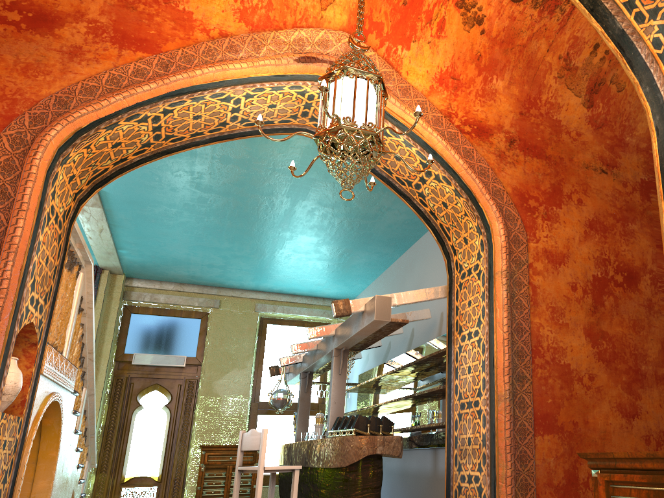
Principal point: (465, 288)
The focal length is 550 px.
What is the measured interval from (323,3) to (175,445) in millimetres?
9025

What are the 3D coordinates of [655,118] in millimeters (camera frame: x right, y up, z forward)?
(1204, 1091, 3540)

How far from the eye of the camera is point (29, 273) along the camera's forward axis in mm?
3804

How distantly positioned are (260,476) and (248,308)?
6.73m

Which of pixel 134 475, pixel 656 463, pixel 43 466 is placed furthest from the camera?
pixel 134 475

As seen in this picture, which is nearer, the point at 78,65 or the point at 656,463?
the point at 656,463

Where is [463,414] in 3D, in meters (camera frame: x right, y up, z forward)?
(0.00, -1.26, 5.50)

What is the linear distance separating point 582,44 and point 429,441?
5.21 m

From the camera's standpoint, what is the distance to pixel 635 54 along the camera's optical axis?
3525 mm

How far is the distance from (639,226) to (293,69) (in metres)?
3.98

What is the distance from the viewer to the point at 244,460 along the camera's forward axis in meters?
10.4

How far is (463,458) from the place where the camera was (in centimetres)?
538

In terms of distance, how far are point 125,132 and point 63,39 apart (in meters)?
0.75

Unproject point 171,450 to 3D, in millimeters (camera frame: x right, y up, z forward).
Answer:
(-5577, -3114, 10590)

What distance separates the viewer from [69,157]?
13.7ft

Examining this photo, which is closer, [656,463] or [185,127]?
[656,463]

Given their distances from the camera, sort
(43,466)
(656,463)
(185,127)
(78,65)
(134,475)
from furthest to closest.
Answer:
(134,475) → (43,466) → (185,127) → (78,65) → (656,463)

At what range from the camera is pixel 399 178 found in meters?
6.04

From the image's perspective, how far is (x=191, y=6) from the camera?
177 inches

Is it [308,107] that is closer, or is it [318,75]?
[318,75]

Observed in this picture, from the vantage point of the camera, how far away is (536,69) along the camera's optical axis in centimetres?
575

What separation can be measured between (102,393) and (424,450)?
20.6ft

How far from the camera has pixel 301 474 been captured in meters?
7.40
